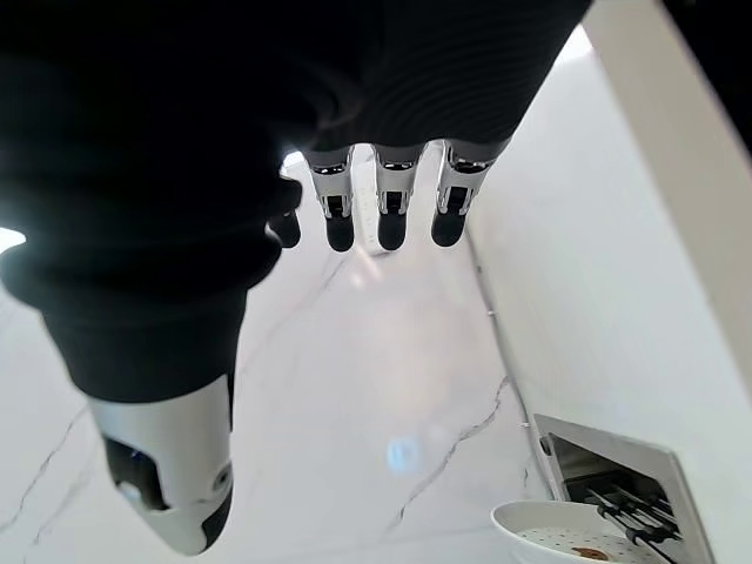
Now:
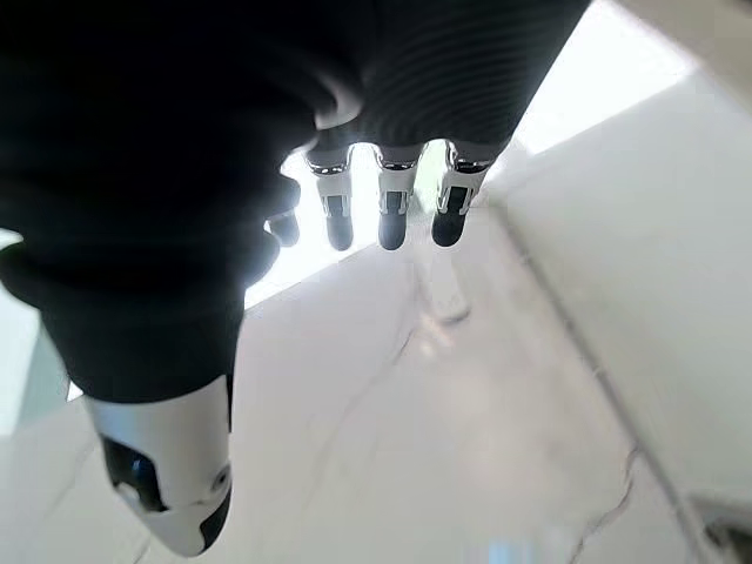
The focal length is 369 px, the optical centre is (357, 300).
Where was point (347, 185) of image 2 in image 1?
on the gripper
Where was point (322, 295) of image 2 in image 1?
hidden
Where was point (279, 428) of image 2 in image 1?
hidden
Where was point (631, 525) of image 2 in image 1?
[493, 436]
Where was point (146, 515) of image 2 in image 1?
on the gripper
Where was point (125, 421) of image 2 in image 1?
on the gripper
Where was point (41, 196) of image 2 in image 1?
on the gripper
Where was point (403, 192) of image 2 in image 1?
on the gripper
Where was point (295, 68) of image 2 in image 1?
on the gripper
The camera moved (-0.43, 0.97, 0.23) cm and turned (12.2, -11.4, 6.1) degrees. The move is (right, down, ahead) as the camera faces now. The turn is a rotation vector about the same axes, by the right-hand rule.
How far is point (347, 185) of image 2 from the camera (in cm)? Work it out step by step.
Match in image 1: it moves with the camera, so can't triangulate
Depth by eye ~ 15.7 cm
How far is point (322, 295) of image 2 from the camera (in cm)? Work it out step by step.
Match in image 1: hidden, so can't triangulate
Depth by eye ~ 93.2 cm
